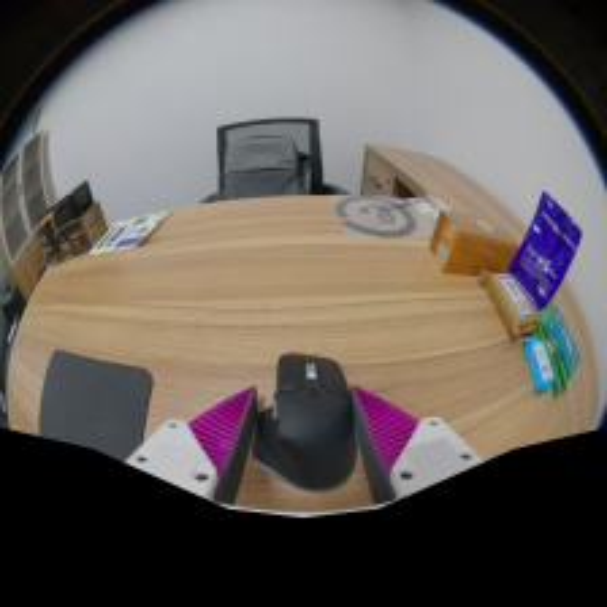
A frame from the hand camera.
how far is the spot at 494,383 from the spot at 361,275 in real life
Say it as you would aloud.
twenty-three centimetres
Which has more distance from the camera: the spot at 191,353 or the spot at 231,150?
the spot at 231,150
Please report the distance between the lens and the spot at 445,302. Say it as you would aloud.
twenty-eight centimetres
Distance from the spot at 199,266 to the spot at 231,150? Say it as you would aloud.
sixty-four centimetres
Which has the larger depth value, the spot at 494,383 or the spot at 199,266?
the spot at 199,266
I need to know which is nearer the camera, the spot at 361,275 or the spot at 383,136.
the spot at 361,275
